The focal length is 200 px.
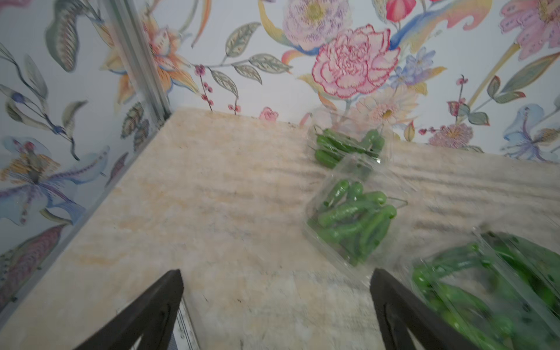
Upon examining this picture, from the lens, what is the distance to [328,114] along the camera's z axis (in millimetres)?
468

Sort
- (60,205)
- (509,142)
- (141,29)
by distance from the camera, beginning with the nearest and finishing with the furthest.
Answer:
1. (60,205)
2. (141,29)
3. (509,142)

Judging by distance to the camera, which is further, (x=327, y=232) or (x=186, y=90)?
(x=186, y=90)

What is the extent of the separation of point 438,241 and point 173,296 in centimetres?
40.6

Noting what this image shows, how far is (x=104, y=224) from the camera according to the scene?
11.85 inches

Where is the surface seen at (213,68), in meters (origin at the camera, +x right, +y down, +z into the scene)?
(-0.141, -0.210, 0.431)

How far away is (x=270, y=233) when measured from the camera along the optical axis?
0.315 m

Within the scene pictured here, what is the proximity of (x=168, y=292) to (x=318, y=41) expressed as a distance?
16.47 inches

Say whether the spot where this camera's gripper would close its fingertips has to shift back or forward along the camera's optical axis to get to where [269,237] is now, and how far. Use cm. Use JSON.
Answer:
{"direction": "forward", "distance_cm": 21.6}

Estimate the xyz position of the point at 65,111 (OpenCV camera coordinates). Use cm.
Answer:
(-33.5, -8.7, 30.9)

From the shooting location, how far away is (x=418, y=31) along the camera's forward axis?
1.127 feet

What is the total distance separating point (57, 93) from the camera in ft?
0.971

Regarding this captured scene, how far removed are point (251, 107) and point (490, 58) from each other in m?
0.474

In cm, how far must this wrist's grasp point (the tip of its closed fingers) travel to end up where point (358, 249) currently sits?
22.3

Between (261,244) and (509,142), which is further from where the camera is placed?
(509,142)

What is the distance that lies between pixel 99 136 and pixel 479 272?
68.8cm

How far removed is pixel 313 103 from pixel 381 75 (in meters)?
0.144

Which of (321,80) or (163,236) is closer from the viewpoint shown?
(163,236)

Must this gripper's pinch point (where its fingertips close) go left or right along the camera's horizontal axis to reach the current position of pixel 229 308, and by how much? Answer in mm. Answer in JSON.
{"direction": "left", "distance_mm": 61}

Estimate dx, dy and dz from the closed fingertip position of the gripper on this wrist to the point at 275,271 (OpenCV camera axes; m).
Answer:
(-0.003, 0.084, 0.184)

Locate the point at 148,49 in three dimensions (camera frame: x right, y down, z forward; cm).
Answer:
(-27.3, -23.9, 41.4)

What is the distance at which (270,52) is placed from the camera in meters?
0.395

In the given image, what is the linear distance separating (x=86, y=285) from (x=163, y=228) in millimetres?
102

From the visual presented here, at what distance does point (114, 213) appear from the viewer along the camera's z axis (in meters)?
0.314

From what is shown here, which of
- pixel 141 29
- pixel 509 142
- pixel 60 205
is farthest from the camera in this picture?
pixel 509 142

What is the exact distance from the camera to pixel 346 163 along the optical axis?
0.328 m

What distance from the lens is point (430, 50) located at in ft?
1.183
